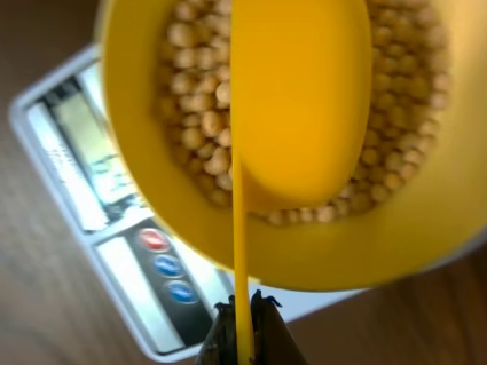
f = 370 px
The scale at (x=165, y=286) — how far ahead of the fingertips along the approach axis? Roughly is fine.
About 0.08 meters.
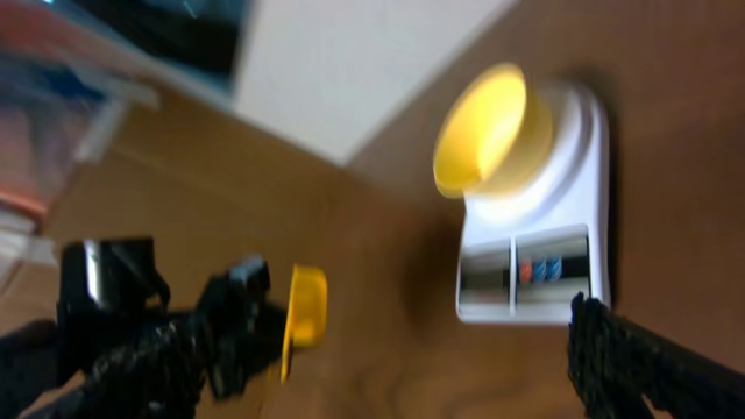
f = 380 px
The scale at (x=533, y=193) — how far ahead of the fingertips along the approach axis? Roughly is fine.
About 0.22 meters.
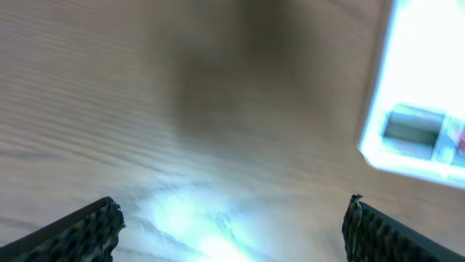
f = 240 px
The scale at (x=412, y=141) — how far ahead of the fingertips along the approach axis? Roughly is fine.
About 0.12 meters.
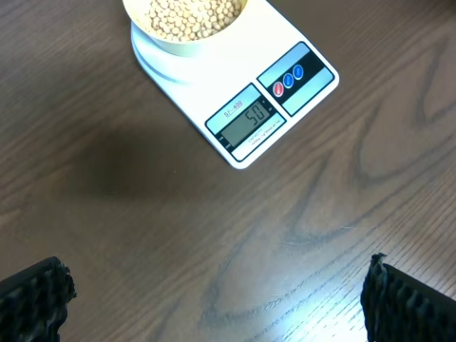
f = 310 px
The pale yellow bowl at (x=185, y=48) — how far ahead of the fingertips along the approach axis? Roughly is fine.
About 0.23 meters.
